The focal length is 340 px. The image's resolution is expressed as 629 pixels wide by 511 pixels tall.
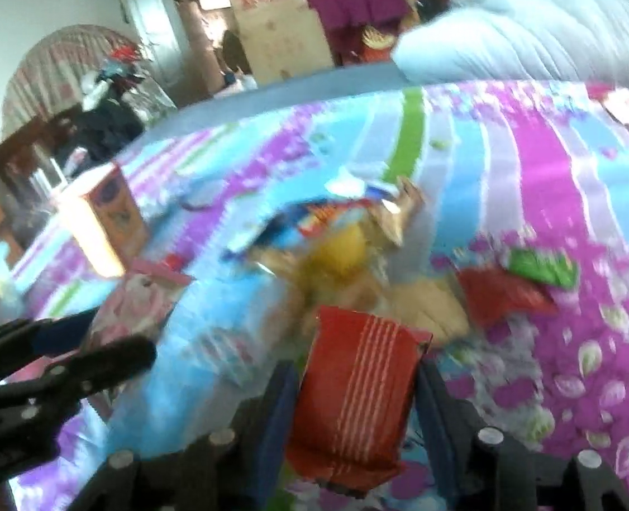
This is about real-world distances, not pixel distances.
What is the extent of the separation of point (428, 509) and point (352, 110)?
2.206 feet

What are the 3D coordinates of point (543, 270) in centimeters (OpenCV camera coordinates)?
(17.7, 0.8, 22.3)

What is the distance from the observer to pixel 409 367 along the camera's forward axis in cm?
10.8

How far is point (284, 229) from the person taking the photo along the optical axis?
39.0 cm

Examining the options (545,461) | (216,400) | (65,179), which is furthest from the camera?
(65,179)

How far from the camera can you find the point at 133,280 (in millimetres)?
165

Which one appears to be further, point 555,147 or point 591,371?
point 555,147

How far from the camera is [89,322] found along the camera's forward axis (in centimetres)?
15.9

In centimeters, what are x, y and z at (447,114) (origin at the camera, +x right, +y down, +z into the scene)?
(22.5, -25.2, 53.4)

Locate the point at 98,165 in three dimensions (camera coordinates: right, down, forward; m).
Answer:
(-1.177, -0.512, 1.547)

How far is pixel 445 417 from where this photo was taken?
79 millimetres

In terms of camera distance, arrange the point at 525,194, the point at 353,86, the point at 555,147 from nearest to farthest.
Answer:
1. the point at 525,194
2. the point at 555,147
3. the point at 353,86

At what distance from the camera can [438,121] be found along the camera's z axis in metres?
0.52

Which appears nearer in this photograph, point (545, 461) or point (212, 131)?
point (545, 461)

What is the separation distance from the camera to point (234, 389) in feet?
0.80

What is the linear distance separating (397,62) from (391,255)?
0.66m

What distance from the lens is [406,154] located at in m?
0.46

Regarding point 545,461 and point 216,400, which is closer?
point 545,461

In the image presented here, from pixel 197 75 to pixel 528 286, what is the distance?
3.26 meters

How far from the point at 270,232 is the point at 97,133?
5.972 ft

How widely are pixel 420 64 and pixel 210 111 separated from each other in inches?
28.12

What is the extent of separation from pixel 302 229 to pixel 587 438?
32.9 cm

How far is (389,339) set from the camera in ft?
0.38
